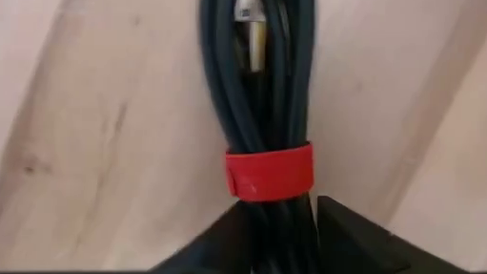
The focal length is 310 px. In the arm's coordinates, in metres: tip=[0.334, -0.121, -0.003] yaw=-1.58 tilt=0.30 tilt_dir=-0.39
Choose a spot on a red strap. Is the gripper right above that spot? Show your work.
Red strap: at (270, 176)
Going straight down, the gripper lands at: (287, 212)
Error right in the image ≈ -0.009 m
Error up in the image ≈ 0.016 m
Image right, in the arm's axes = (cos(yaw), sin(yaw)) = (cos(-1.58), sin(-1.58)) = (-0.009, -1.000)
Image up, in the arm's axes = (-sin(yaw), cos(yaw)) = (1.000, -0.009)
Move = error right × image right + error up × image up = -0.009 × (-0.009, -1.000) + 0.016 × (1.000, -0.009) = (0.016, 0.009) m
New position = tip + move = (0.334, -0.121) + (0.016, 0.009) = (0.350, -0.112) m
Length of the move = √(0.016² + 0.009²) = 0.018 m
Lined up (within 0.02 m)? 0.018 < 0.02, so yes
